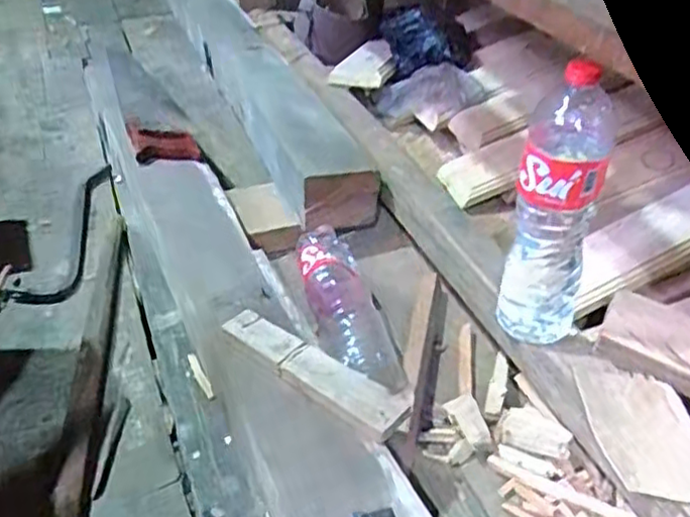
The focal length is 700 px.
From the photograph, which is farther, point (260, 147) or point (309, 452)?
point (260, 147)

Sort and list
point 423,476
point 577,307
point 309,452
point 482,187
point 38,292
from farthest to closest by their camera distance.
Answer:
point 482,187
point 38,292
point 577,307
point 423,476
point 309,452

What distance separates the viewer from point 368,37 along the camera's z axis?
1.38 m

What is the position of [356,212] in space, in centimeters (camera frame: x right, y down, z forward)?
(1.7, -6.8, 102.6)

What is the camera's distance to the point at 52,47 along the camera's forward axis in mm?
1602

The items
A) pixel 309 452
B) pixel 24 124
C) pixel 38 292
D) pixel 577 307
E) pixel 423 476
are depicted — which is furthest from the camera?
pixel 24 124

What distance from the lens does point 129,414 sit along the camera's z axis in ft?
2.68

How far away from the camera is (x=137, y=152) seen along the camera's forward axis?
107.5 cm

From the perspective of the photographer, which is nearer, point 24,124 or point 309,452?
point 309,452

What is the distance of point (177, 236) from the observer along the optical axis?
993 millimetres

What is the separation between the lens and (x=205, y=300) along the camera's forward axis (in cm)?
90.3

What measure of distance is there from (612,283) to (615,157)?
30.6 centimetres

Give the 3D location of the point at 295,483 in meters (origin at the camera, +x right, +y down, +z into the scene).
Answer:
(-0.048, 0.215, 0.667)

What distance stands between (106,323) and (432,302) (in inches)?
17.02

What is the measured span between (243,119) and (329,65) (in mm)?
314

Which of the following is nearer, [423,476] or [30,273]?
[423,476]

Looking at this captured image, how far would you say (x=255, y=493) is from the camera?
0.73 m

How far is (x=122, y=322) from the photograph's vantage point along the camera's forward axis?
90.9 centimetres

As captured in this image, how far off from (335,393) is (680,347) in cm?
38.2

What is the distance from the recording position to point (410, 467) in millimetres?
756

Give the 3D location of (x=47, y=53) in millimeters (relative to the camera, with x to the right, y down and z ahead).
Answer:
(-678, -468, 1588)

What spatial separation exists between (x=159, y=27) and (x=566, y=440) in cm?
140.3

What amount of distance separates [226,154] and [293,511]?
0.66 m
